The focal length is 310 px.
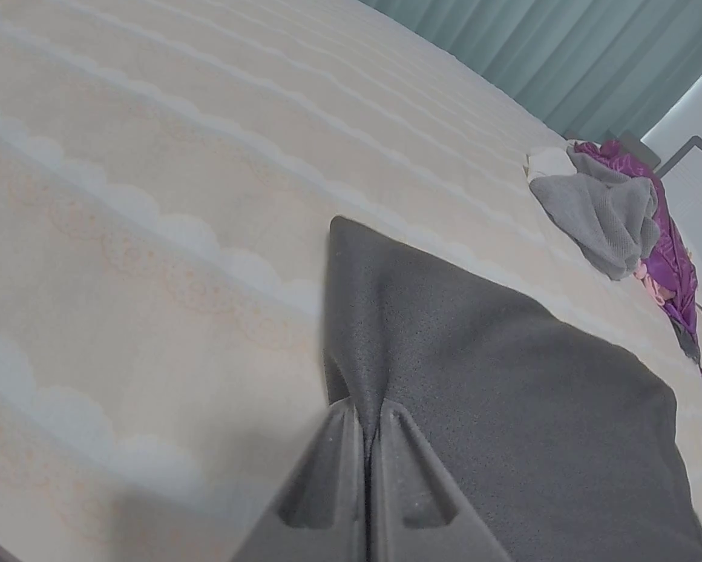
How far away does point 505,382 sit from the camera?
139mm

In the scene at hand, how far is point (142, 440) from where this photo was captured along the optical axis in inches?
2.97

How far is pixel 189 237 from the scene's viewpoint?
0.384ft

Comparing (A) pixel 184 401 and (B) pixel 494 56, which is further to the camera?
(B) pixel 494 56

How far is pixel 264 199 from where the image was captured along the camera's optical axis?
14.6 cm

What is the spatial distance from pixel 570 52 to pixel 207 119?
164.5cm

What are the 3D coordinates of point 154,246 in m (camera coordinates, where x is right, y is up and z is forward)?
(-0.074, 0.011, 0.108)

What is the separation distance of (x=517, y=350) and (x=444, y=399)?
0.059 metres

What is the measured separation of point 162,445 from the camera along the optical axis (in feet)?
0.254

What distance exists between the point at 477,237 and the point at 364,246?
4.47 inches

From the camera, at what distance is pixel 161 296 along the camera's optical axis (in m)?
0.100

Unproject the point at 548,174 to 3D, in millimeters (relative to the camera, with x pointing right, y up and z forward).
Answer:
(280, 147, 379)

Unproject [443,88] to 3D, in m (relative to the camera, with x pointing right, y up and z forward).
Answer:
(0.161, 0.333, 0.472)

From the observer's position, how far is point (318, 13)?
44.1 centimetres

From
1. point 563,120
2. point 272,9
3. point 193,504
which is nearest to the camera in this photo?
point 193,504

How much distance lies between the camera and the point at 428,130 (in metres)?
0.301

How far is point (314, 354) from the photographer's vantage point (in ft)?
0.384

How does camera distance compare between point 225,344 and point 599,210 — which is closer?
point 225,344

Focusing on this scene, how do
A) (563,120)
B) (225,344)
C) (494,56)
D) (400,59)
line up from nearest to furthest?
(225,344) < (400,59) < (494,56) < (563,120)

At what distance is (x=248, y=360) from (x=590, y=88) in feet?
5.917

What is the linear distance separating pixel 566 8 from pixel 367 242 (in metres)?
1.619

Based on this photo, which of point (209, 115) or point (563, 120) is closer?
point (209, 115)

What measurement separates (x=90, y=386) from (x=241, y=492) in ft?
0.175
